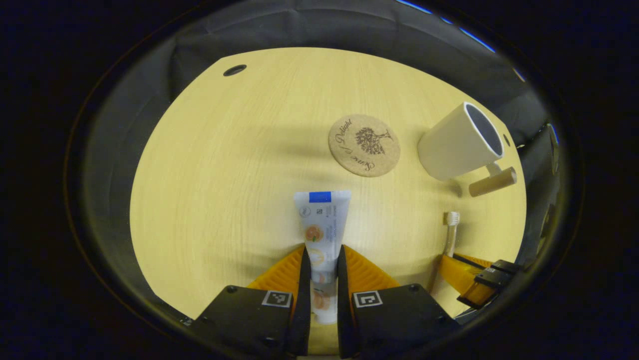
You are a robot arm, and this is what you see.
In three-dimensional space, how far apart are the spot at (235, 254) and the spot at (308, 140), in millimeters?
Between the spot at (235, 254) and the spot at (308, 140), the distance is 168 mm.
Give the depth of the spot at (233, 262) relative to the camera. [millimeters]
The distance from the camera to the spot at (233, 262) comes out to 141 mm.
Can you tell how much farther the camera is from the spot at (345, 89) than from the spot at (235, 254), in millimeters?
In this image, the spot at (345, 89) is behind the spot at (235, 254) by roughly 46 mm.
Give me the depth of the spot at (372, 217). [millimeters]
In this image, the depth of the spot at (372, 217) is roughly 161 mm.
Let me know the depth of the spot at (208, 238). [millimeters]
Seen from the camera, the spot at (208, 238) lies at a depth of 144 mm.
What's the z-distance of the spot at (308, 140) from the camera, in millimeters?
The photo places the spot at (308, 140) at a depth of 174 mm.
